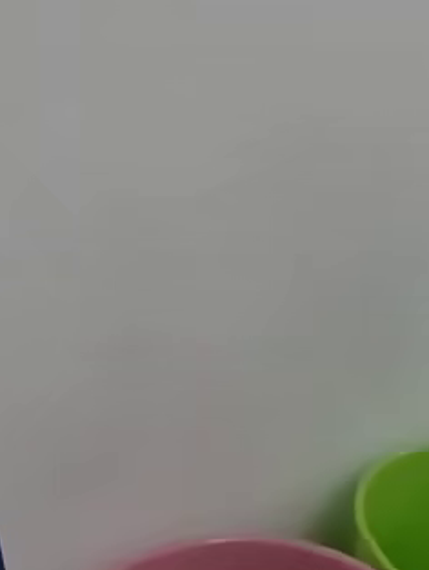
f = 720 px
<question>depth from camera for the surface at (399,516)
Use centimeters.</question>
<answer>40.7 centimetres</answer>
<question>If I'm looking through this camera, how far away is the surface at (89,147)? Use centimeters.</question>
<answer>25.3 centimetres</answer>
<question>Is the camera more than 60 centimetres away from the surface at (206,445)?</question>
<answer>No</answer>
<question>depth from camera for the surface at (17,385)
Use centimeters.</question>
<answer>26.5 centimetres</answer>
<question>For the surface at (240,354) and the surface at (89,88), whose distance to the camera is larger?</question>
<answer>The surface at (240,354)</answer>
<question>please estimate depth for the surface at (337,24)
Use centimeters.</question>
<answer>29.5 centimetres</answer>
